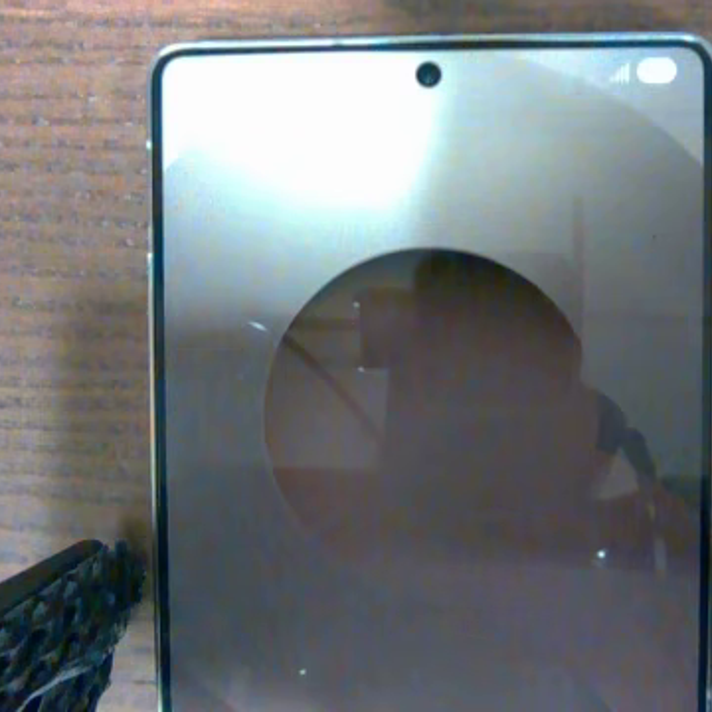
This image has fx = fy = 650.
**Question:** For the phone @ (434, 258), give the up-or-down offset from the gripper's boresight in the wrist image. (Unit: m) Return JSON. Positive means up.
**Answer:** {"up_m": 0.046}

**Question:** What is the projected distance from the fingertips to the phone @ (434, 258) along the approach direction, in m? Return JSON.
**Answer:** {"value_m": 0.012}

